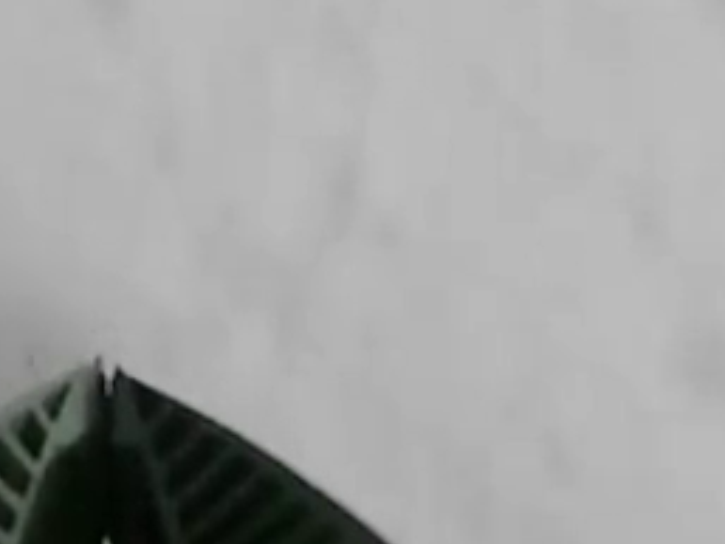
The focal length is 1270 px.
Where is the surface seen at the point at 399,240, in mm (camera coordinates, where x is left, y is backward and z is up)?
(-4, -133, 3)

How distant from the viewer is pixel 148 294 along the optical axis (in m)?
0.132

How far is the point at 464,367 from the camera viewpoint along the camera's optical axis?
132 millimetres

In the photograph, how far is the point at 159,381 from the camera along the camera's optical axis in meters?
0.132

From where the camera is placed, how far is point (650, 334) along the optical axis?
0.133m

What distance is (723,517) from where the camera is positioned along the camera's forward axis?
13.2cm

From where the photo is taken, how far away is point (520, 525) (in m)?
0.131

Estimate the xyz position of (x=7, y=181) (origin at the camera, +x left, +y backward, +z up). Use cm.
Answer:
(3.8, -13.2, 0.9)

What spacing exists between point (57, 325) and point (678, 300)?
63 millimetres

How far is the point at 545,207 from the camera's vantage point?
13.3 cm

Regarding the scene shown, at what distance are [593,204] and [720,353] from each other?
1.9 centimetres

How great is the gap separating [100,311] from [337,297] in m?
0.025

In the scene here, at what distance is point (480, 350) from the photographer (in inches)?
5.21

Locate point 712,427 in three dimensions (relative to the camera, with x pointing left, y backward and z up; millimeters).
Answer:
(-33, -132, -15)

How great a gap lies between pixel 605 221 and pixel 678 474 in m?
0.025

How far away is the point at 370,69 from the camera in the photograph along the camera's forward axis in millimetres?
134

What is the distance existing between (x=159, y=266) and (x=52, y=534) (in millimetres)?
34
